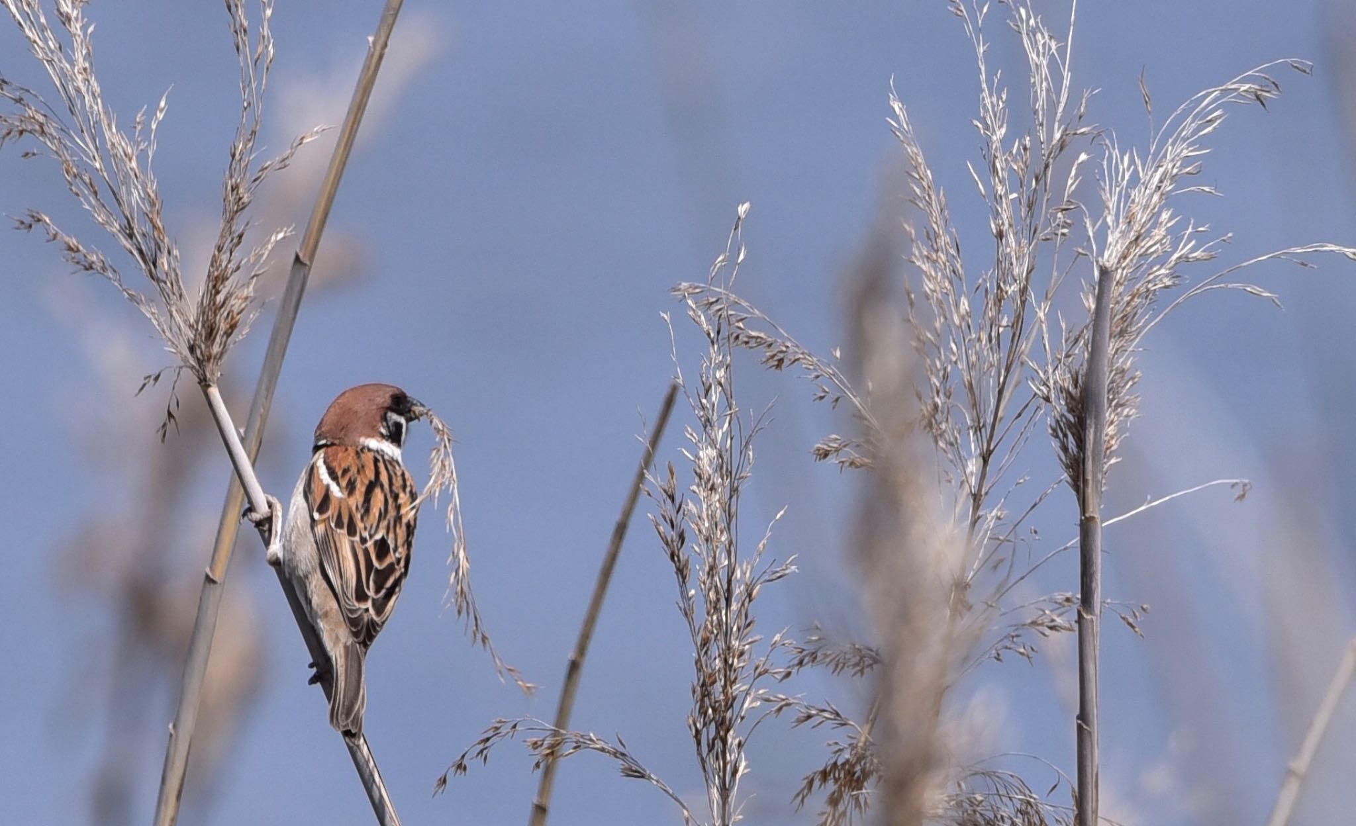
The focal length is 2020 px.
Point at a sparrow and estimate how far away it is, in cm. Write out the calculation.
Location: (350, 536)
Edges: (334, 726), (366, 384)
Apparent size = sqrt((366 - 334)^2 + (726 - 384)^2) = 343 px
Physical size ≈ 12.5 cm
Depth = focal length * physical size / apparent size = 2020 * 12.5 / 343 = 73.6 cm
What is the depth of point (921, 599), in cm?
39.4
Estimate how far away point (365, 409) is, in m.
0.787
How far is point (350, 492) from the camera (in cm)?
75.1
